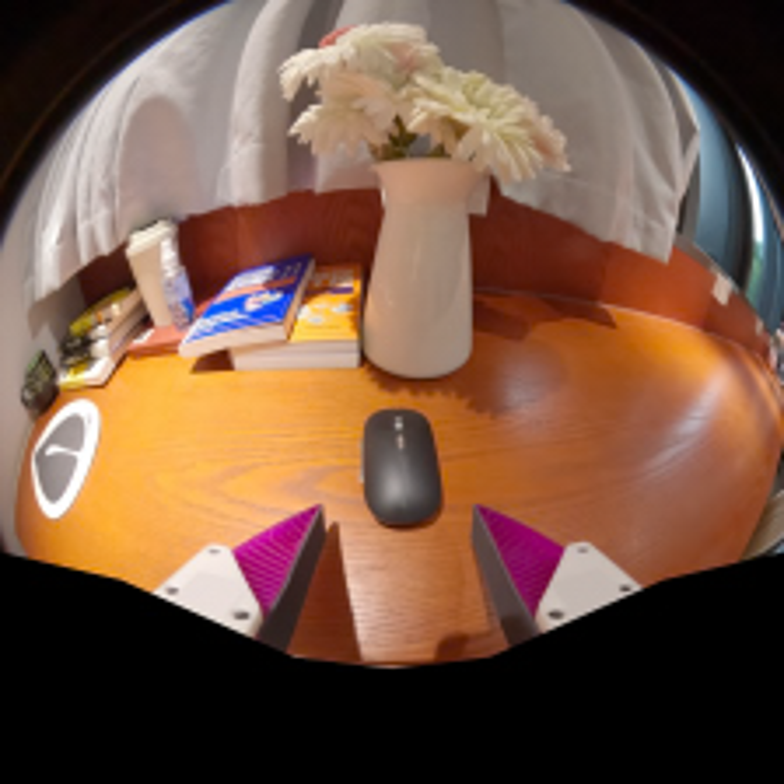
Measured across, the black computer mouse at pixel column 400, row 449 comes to 54 millimeters.
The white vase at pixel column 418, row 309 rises 212 millimeters from the work surface.
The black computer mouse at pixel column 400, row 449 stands 30 millimeters high.
